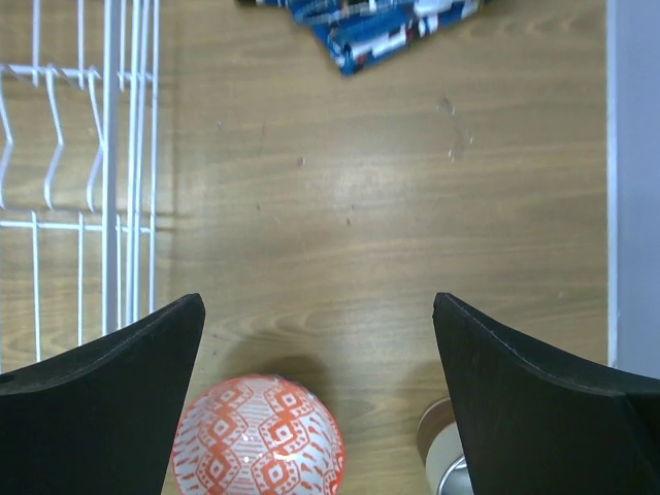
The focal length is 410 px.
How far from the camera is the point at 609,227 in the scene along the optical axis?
0.32m

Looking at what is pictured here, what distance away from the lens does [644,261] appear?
0.32 metres

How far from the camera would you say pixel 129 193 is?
310 mm

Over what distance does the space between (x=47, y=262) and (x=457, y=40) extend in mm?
363

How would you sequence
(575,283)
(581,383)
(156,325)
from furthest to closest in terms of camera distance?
(575,283) → (156,325) → (581,383)

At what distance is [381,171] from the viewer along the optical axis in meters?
0.32

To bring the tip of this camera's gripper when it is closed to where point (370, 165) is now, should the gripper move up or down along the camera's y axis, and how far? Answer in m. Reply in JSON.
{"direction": "up", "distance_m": 0.085}

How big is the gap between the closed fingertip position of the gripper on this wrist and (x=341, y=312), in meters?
0.18

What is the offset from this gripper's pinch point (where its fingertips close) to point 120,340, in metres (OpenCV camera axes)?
(-0.047, 0.003, -0.049)

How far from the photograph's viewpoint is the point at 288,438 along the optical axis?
0.28 meters

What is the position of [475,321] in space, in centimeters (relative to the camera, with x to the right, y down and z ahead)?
(3.9, 2.0, 11.1)

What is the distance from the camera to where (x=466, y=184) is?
0.32 metres

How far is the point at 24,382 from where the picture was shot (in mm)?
74

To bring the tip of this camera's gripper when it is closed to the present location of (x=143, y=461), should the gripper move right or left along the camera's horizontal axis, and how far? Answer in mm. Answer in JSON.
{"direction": "left", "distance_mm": 42}

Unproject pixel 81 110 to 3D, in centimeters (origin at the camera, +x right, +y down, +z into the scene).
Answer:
(-19.2, -10.6, 30.6)

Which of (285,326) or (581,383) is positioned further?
(285,326)

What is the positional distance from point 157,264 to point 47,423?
0.865 feet

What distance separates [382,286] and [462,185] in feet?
0.33

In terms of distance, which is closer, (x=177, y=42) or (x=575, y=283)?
(x=177, y=42)

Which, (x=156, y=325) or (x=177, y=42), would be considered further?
(x=177, y=42)

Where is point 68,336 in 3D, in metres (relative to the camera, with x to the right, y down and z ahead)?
(-0.211, 0.070, 0.320)

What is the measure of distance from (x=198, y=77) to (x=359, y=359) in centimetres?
25.3

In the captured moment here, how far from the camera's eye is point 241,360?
0.33 meters

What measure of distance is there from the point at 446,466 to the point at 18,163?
381 mm

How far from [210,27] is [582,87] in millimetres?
291

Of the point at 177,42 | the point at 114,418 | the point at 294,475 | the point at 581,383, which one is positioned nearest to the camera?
the point at 581,383

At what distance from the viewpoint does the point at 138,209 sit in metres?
0.31
